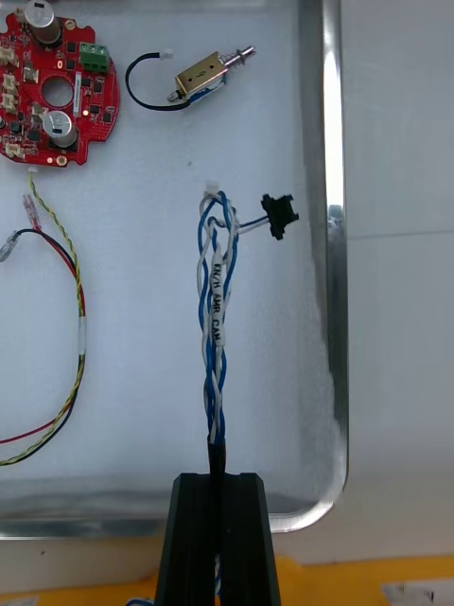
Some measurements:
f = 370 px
Operator: What's the distance to the point at (67, 387) from the camera position (mm)? Tell me briefly.
Robot: 238 millimeters.
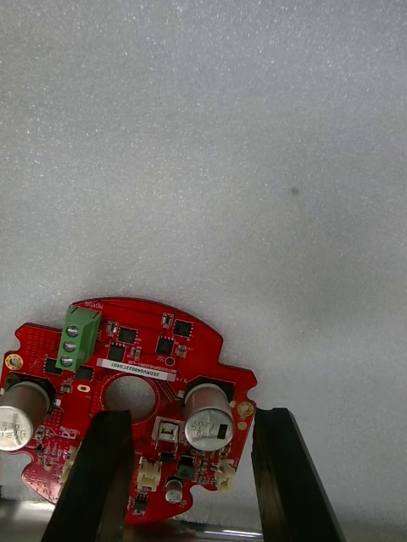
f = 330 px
Operator: What's the distance to the point at (125, 35) from the camera position (mm)? Tell me briefly.
Robot: 91 millimeters.
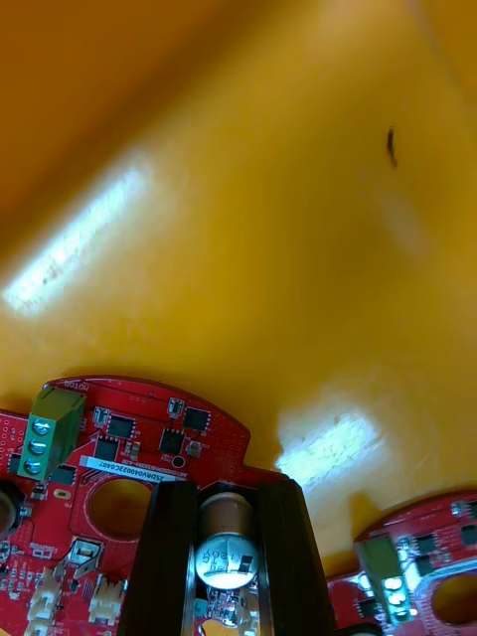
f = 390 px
Operator: What's the distance to the point at (79, 372) from the camera position (mm)? Tell me briefly.
Robot: 105 millimeters.
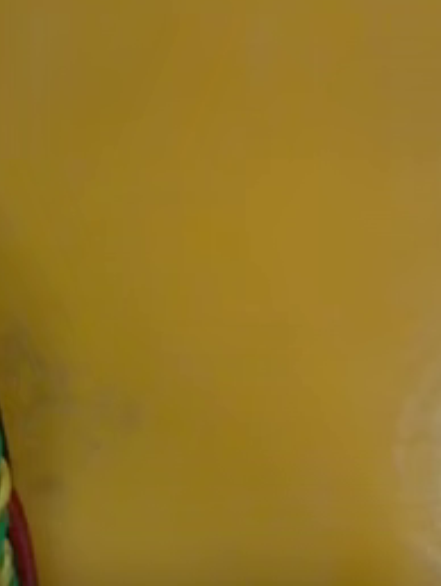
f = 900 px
Operator: What's the distance to the point at (423, 405) from the camera position (mm)? Tell me briefly.
Robot: 95 millimeters.
